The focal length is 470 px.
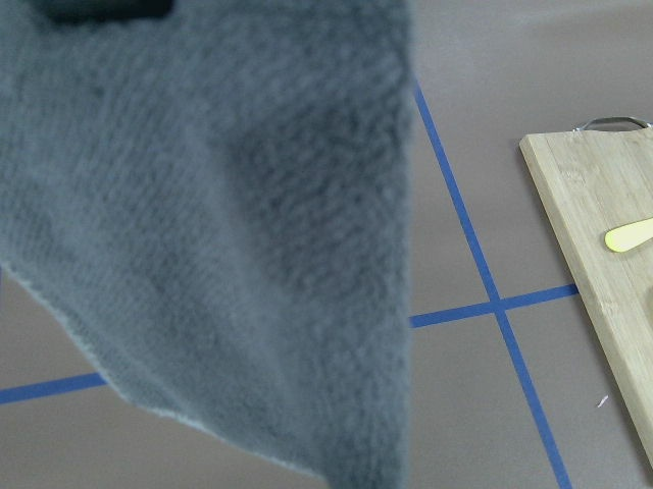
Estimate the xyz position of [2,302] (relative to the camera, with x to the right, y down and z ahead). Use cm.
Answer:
(-24.2, 4.4, 35.0)

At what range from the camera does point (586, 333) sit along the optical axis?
41.0 centimetres

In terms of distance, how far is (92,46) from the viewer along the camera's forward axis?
82 mm

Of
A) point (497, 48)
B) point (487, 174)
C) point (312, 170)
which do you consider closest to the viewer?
point (312, 170)

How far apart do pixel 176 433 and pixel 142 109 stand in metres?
0.31

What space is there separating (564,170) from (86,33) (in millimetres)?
473

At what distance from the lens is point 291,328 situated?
0.09 meters

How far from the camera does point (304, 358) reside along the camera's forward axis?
3.40 inches

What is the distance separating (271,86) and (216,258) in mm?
41

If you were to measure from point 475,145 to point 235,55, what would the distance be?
455 millimetres

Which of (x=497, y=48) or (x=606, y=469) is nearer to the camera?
(x=606, y=469)

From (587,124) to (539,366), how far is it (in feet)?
0.92

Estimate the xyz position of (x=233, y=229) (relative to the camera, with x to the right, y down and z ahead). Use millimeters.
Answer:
(-16, -2, 82)

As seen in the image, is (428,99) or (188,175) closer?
(188,175)

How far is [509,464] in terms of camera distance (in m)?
0.35

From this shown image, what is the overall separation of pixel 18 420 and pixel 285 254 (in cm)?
33.9

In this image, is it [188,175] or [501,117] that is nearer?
[188,175]

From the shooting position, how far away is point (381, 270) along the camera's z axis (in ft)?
0.24

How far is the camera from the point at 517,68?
0.54 metres

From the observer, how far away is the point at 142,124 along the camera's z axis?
0.259 ft

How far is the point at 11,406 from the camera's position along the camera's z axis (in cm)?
32.3

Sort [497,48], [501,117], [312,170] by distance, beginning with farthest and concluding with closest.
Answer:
1. [497,48]
2. [501,117]
3. [312,170]

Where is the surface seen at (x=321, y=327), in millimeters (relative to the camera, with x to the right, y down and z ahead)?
(-1, 14, 80)
